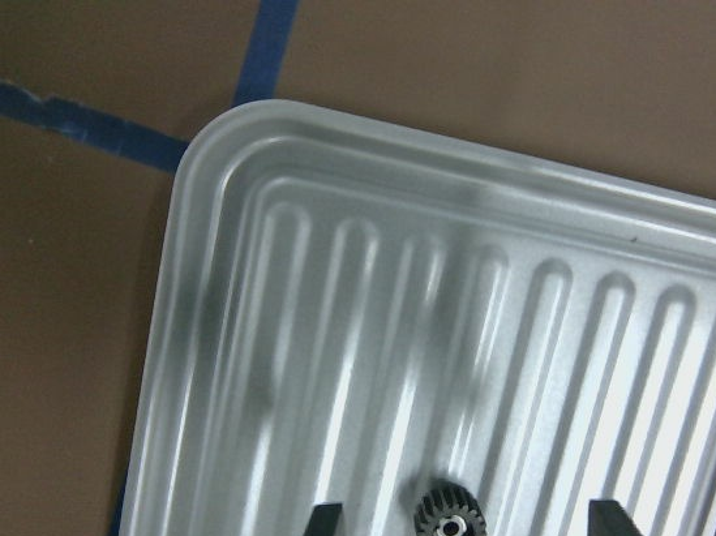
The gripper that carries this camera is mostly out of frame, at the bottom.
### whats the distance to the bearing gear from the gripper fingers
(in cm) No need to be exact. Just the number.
3

